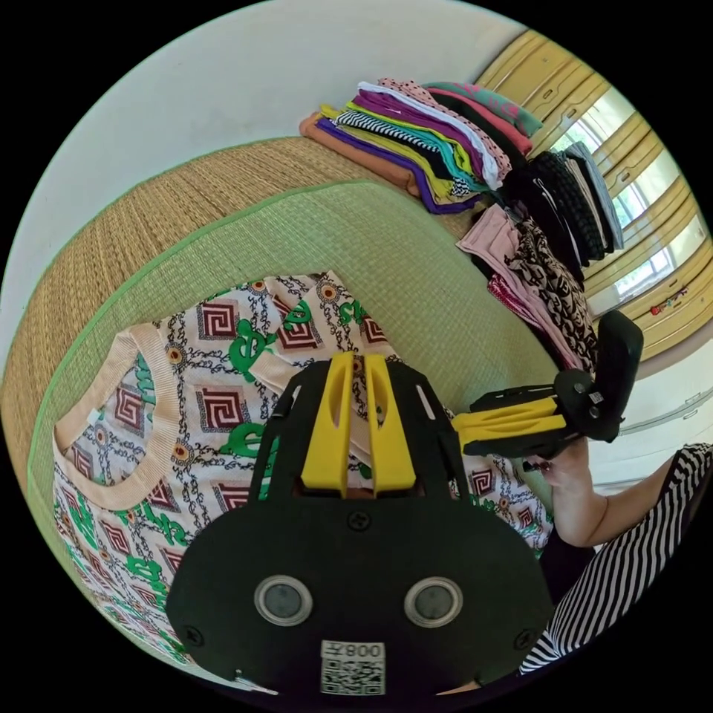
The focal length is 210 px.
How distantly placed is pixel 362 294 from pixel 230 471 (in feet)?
0.77

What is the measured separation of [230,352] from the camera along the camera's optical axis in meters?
0.17

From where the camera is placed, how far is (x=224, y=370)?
16.3cm

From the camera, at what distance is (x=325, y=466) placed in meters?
0.07

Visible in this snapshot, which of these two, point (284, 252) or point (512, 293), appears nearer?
point (284, 252)

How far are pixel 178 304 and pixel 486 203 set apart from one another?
909 mm

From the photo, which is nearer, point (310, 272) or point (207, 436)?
point (207, 436)

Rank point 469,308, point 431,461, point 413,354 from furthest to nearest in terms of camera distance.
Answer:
point 469,308
point 413,354
point 431,461

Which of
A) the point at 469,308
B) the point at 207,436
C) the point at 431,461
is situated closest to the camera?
the point at 431,461

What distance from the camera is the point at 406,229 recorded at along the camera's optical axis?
0.34 m

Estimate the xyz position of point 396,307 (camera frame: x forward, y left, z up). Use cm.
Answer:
(27.0, -4.7, 7.3)

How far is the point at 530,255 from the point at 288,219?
0.53m

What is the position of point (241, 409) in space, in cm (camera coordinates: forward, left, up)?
(15.7, 10.2, -4.0)

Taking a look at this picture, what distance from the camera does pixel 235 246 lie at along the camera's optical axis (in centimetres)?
20.6

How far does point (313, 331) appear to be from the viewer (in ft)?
0.67

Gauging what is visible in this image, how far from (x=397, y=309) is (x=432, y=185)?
0.38m

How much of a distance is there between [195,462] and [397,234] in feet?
1.38

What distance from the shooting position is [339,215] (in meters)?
0.29

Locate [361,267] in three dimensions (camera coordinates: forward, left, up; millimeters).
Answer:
(266, 0, 130)

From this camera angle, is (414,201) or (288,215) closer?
(288,215)

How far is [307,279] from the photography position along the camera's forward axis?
226 millimetres

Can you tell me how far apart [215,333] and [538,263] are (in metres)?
0.61

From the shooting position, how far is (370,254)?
281 mm
